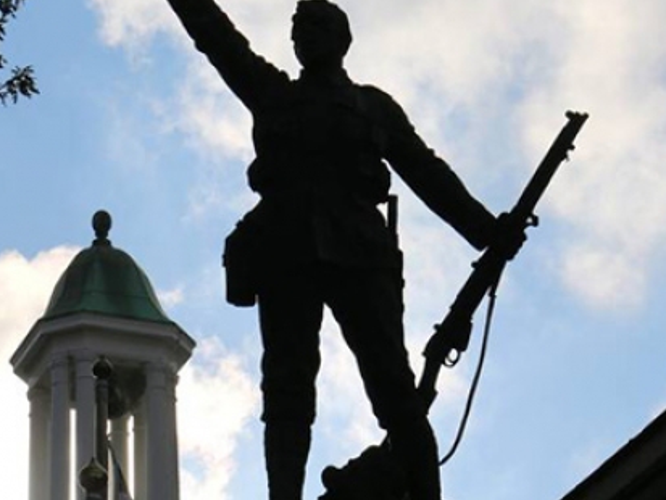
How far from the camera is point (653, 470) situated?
17739mm

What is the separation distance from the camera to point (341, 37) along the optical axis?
35.4ft

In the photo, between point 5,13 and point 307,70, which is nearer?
point 307,70

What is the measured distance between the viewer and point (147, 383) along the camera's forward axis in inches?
2072

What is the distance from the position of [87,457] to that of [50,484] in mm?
1887

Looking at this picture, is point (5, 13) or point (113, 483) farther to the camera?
point (113, 483)

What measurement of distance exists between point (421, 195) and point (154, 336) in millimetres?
42275

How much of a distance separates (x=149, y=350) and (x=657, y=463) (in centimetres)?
3561

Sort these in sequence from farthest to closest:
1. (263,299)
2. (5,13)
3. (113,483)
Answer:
(113,483)
(5,13)
(263,299)

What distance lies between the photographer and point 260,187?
10590 millimetres

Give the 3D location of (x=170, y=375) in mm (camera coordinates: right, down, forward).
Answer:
(-3425, 2630, 53031)

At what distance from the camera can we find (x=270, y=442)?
10.2 m

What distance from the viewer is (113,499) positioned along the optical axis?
20.0m

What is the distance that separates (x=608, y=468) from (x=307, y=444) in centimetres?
809

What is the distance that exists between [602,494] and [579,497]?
0.85 feet

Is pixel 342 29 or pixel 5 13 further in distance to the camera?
pixel 5 13

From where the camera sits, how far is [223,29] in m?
10.7

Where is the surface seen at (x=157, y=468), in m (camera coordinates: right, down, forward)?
(-3.61, 4.49, 51.81)

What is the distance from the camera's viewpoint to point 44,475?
5307 cm

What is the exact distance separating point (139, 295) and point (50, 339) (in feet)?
7.02

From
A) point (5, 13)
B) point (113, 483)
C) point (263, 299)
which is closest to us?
point (263, 299)

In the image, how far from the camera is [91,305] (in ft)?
172

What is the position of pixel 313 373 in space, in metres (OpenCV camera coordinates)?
(-0.08, 0.51, 10.37)
